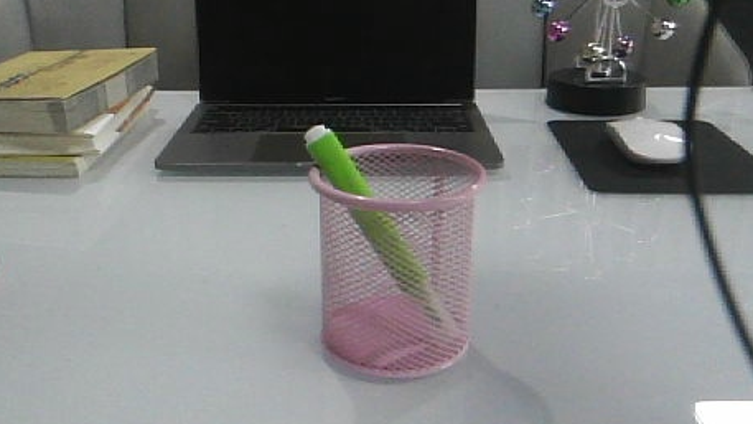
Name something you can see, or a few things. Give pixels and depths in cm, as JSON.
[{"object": "dark grey laptop", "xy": [318, 27], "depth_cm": 87.1}, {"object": "middle cream book", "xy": [89, 136], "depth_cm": 69.7}]
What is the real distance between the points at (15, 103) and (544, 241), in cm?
44.9
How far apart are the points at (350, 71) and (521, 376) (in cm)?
54.0
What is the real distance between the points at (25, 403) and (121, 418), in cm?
5.2
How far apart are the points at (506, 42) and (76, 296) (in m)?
0.794
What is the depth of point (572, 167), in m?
0.697
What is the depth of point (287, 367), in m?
0.429
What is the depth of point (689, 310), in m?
0.477
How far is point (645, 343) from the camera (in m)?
0.443
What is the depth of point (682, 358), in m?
0.431
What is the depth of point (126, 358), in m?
0.435
